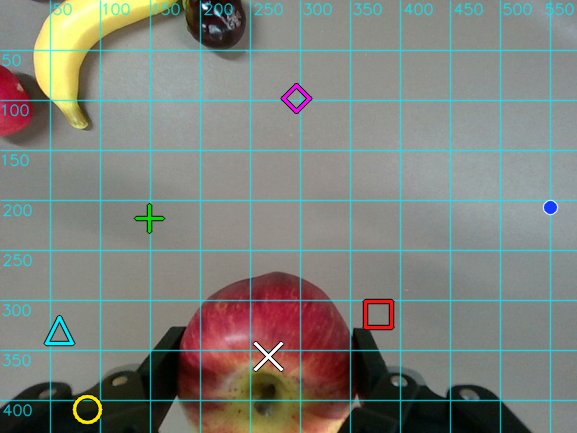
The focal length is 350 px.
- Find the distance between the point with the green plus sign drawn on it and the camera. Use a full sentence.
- The point with the green plus sign drawn on it has a depth from the camera of 423 mm.
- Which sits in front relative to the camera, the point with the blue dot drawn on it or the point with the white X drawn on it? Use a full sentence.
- Measured from the camera, the closer of the point with the blue dot drawn on it and the point with the white X drawn on it is the point with the white X drawn on it.
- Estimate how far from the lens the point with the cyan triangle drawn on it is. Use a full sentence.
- The camera is separated from the point with the cyan triangle drawn on it by 456 mm.
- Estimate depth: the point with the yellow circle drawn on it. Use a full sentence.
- From the lens, the point with the yellow circle drawn on it is about 103 mm away.
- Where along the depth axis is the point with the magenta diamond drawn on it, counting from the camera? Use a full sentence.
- Along the camera's viewing axis, the point with the magenta diamond drawn on it is 393 mm out.
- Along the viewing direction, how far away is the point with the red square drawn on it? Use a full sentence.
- The range from the camera to the point with the red square drawn on it is 449 mm.
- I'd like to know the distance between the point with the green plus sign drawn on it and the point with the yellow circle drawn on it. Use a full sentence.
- The point with the green plus sign drawn on it and the point with the yellow circle drawn on it are 343 mm apart.
